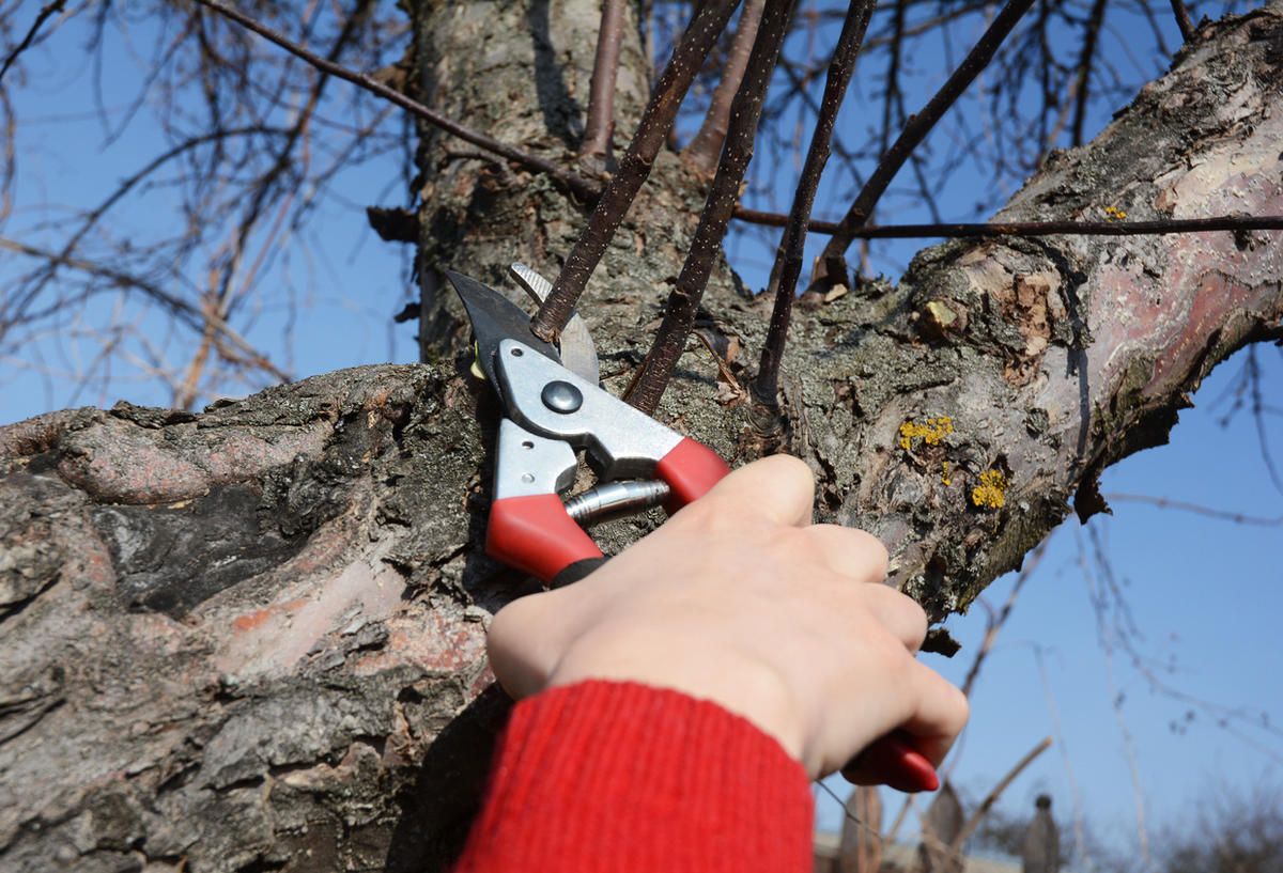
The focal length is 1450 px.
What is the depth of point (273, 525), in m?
0.407
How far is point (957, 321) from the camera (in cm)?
49.4
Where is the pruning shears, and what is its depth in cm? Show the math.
Location: (611, 449)
Endpoints: (449, 271), (896, 788)
Size in pixels = sqrt((896 - 449)**2 + (788 - 271)**2) = 683 px
Actual size ~ 19.5 cm
Distance from the camera = focal length * actual size / size in pixels = 1450 * 19.5 / 683 = 41.4 cm
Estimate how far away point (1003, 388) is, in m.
0.484
